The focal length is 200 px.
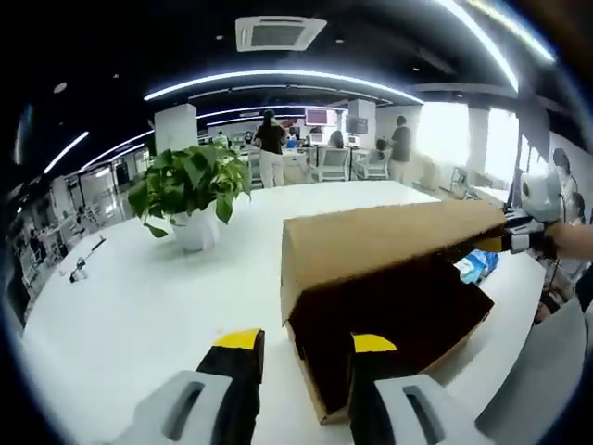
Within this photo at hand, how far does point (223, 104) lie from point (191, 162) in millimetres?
6210

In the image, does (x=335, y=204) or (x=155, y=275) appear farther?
(x=335, y=204)

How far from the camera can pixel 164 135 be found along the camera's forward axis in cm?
360.2

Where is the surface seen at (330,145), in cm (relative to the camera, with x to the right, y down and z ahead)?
(35.4, -139.4, 258.9)

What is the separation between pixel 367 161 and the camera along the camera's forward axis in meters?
2.851

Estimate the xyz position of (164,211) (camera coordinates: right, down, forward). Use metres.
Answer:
(-0.337, -0.069, 0.373)

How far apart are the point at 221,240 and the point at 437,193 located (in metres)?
4.561

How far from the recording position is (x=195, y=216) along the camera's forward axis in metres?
0.443

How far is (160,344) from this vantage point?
0.776ft

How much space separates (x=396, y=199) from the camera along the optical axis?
0.865 meters

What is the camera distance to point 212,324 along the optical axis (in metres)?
0.292

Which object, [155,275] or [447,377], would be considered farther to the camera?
[155,275]

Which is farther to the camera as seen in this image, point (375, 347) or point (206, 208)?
point (206, 208)

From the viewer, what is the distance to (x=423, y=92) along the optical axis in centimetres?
312.9

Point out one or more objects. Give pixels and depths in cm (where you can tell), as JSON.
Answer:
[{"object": "potted green plant", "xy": [190, 184], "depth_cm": 37.5}, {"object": "white table", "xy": [140, 306]}, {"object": "brown cardboard shoe box", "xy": [407, 320], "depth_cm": 28.2}]

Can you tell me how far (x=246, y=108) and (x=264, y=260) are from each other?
6.226 meters

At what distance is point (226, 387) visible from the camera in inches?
2.15

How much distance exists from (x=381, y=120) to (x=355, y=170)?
3246 mm
